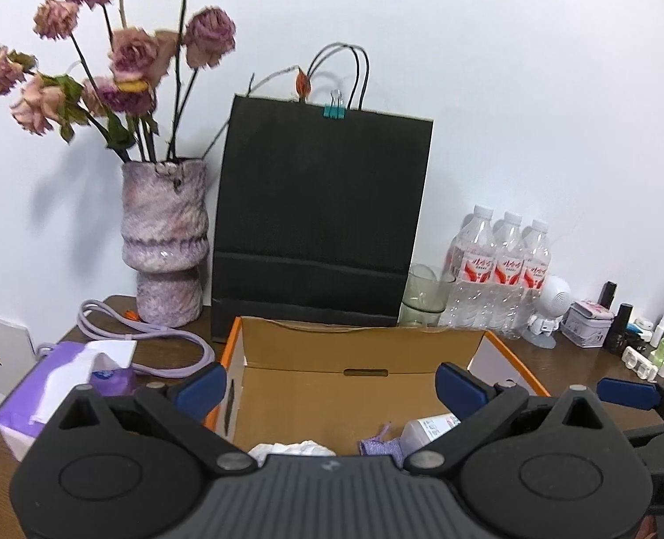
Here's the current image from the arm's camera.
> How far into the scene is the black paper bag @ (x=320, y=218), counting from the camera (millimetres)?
406 mm
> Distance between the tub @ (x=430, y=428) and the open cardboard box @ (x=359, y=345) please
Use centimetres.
15.2 cm
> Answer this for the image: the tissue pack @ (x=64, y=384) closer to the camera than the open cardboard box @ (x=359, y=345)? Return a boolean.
True
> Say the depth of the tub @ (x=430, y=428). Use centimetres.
26.6 cm
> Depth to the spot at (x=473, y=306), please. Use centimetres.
52.6 cm
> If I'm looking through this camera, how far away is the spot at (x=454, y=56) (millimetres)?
434 mm
